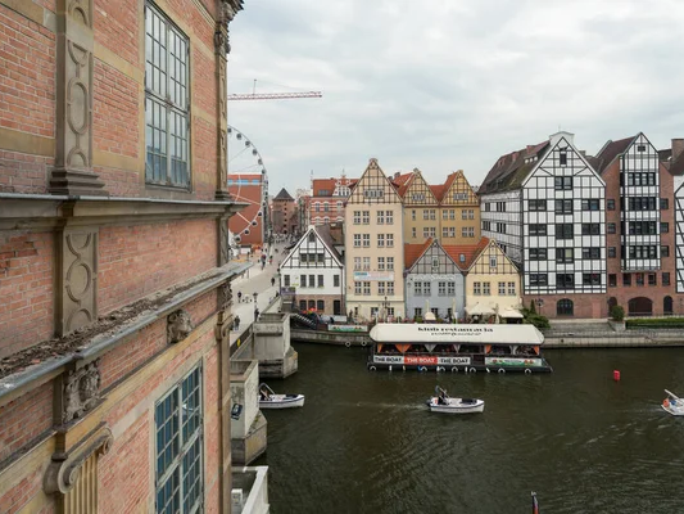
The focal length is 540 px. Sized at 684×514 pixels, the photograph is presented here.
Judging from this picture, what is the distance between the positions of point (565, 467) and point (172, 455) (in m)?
17.2

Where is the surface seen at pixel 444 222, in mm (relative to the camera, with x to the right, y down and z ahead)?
(8996, -2971, 47038)

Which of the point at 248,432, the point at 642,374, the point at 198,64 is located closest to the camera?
the point at 198,64

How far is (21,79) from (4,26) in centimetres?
27

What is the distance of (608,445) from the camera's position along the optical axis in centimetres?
2031

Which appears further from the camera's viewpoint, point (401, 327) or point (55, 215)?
point (401, 327)

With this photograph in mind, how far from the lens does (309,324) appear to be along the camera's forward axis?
120 ft

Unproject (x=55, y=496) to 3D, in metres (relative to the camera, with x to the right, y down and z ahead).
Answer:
(-1.70, 1.42, 3.25)

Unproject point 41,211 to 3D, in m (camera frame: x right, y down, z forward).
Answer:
(-1.64, -0.25, 3.00)

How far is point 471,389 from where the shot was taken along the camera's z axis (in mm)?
26533

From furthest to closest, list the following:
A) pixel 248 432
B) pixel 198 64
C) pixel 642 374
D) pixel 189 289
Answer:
pixel 642 374
pixel 248 432
pixel 198 64
pixel 189 289

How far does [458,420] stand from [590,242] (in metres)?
20.8

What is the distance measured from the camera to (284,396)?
2439 centimetres

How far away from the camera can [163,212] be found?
4.70m

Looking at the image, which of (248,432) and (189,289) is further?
(248,432)

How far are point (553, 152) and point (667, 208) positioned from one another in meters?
9.21

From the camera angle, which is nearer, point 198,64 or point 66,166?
point 66,166

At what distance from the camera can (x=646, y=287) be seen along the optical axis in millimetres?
37717

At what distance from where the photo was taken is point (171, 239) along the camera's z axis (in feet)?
17.4

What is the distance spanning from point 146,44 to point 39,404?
131 inches

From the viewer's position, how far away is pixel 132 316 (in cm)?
401

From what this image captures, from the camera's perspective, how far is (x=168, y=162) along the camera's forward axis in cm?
549

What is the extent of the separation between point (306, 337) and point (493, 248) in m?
14.3
